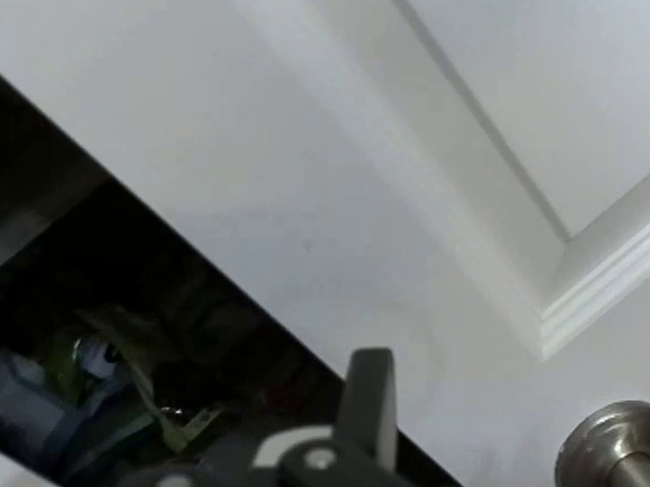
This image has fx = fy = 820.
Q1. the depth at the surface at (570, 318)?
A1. 36.5 centimetres

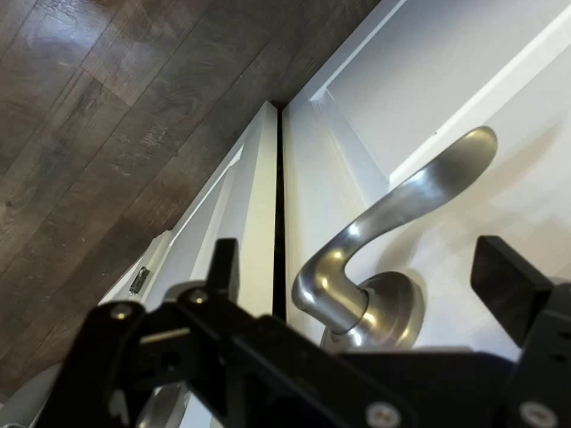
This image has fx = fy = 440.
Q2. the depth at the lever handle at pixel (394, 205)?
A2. 20.4 centimetres

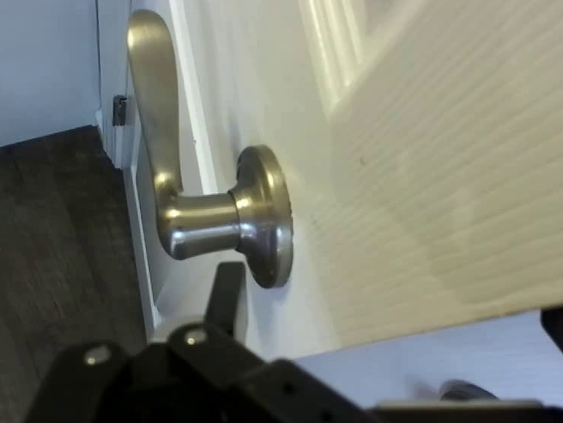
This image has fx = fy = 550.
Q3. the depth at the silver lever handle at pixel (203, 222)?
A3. 23.8 centimetres

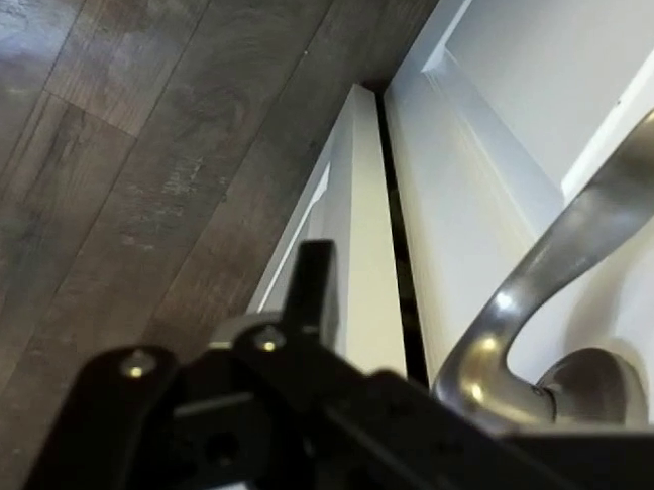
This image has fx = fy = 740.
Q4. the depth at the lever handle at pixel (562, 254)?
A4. 20.9 centimetres

